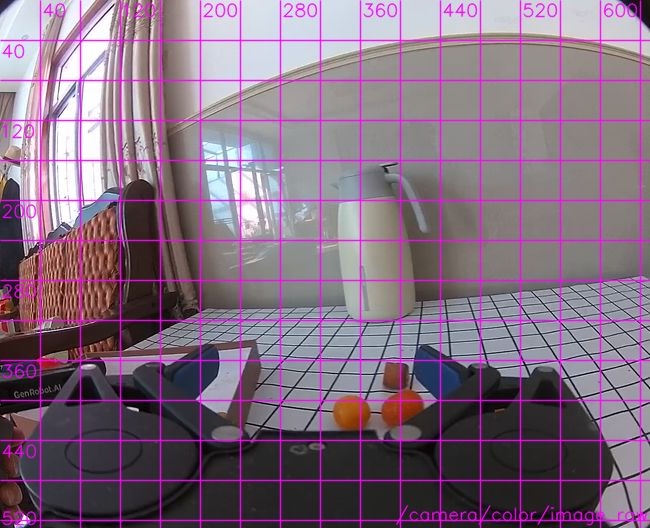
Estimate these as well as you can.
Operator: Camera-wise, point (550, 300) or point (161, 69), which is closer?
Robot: point (550, 300)
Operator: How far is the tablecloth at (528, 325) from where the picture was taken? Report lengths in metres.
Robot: ~0.373 m
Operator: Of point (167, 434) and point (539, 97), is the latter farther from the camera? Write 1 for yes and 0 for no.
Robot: 1
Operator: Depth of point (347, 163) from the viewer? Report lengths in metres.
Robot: ~0.617 m
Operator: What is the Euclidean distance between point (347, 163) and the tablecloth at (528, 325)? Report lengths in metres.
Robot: ~0.473 m
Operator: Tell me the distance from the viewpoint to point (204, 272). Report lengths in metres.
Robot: ~0.825 m
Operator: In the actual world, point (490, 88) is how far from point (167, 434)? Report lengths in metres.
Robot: ~0.706 m
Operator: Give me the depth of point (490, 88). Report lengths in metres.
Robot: ~0.463 m
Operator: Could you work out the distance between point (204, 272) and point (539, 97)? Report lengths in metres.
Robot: ~0.957 m
